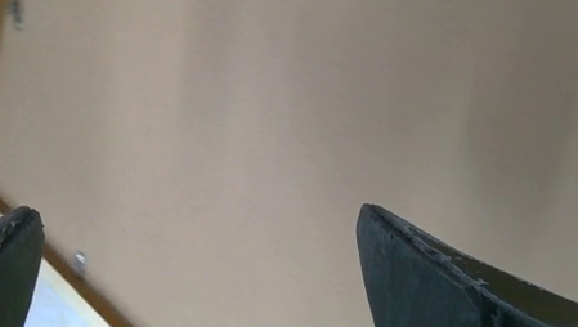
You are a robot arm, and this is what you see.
**Question:** Range to pixel x=247, y=232, in centimetres? Return JSON.
**Answer:** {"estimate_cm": 26.3}

**Question:** Compute the depth of pixel x=79, y=247 in camera coordinates. Measure in centimetres. Return JSON.
**Answer:** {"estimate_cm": 32.3}

**Question:** Give me the depth of pixel x=261, y=102. Measure in centimetres. Return JSON.
**Answer:** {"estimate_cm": 24.3}

